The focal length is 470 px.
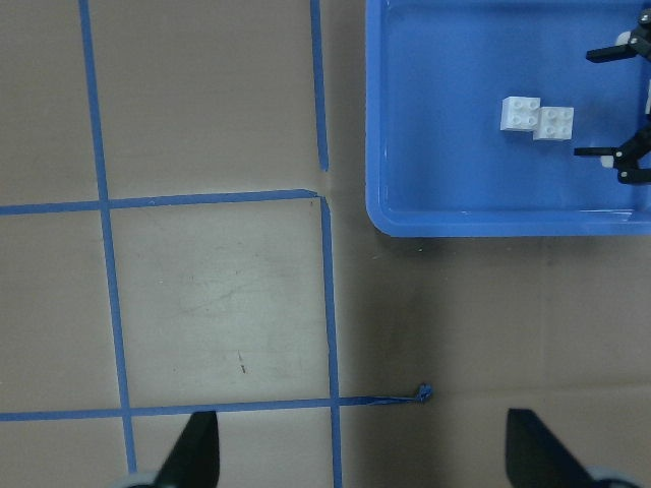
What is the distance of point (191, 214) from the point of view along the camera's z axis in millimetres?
518

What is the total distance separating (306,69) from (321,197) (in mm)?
136

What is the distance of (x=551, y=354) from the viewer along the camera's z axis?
0.536 metres

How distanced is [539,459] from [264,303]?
427 mm

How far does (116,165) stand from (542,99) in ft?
1.517

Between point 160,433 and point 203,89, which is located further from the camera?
point 160,433

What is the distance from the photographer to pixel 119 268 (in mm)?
525

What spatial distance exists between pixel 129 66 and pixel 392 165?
0.976 ft

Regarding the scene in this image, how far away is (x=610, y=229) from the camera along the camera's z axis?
0.487 meters

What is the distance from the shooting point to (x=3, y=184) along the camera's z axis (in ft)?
1.684

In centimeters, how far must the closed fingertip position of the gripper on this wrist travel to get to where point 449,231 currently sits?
35.5

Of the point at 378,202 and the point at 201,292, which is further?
the point at 201,292

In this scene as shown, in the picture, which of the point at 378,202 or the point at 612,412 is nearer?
the point at 378,202

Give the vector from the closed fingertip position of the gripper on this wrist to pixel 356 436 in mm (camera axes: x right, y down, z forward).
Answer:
(21, 164, 388)

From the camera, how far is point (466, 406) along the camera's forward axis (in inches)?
21.41

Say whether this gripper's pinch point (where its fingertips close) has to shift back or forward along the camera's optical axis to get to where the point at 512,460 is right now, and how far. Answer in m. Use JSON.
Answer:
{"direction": "back", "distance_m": 0.019}

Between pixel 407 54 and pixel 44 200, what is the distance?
423 millimetres

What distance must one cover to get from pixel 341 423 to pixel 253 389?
10.8 centimetres

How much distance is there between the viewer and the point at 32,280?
52.6 cm

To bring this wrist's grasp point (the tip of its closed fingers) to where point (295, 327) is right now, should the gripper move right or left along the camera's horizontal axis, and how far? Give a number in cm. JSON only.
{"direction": "left", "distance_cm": 4.9}

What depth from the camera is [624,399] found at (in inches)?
21.36

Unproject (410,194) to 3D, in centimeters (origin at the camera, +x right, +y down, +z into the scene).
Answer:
(8.9, -5.6, 51.3)

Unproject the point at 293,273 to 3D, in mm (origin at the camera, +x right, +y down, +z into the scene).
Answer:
(-39, 31, 526)

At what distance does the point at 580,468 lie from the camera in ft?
0.366

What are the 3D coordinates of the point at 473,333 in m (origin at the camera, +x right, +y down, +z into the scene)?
(0.164, 0.100, 0.533)
